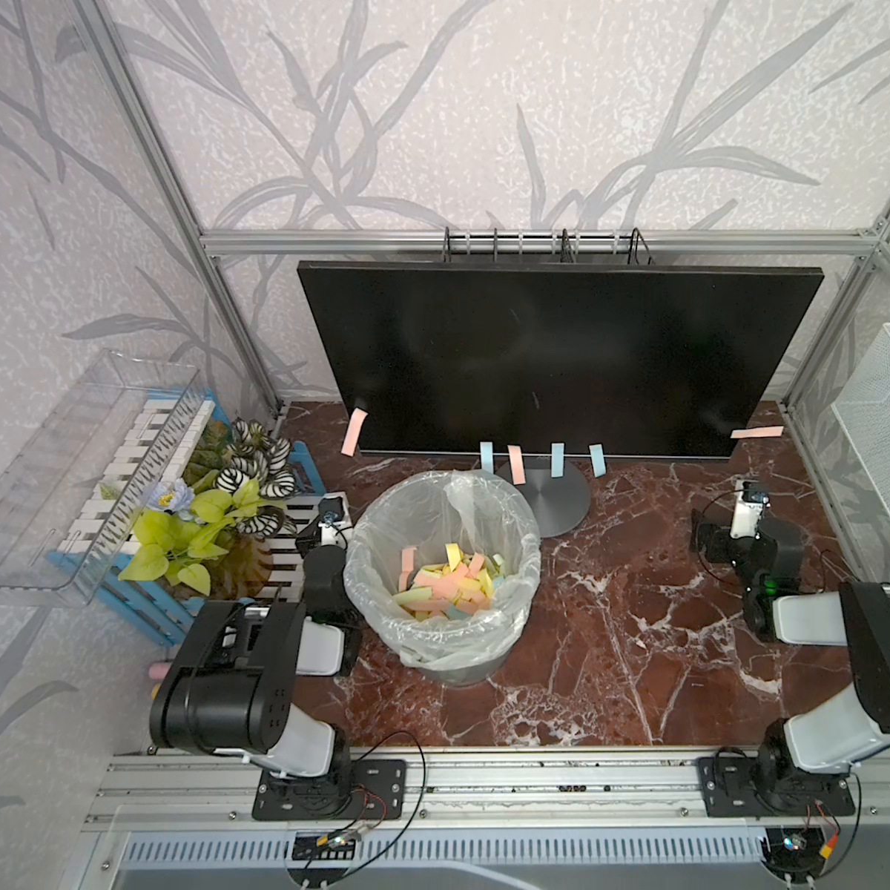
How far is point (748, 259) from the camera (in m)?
1.022
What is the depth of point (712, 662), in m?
0.867
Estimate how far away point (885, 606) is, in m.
0.504
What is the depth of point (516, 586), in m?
0.663
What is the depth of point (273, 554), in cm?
96.9
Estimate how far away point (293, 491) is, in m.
0.758
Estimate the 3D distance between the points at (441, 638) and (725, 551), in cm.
48.9
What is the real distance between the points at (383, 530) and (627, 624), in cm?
44.0
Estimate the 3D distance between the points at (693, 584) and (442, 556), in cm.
44.2
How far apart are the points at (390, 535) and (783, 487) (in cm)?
79.3
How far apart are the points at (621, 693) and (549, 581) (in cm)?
21.3
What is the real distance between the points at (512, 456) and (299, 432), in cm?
53.8
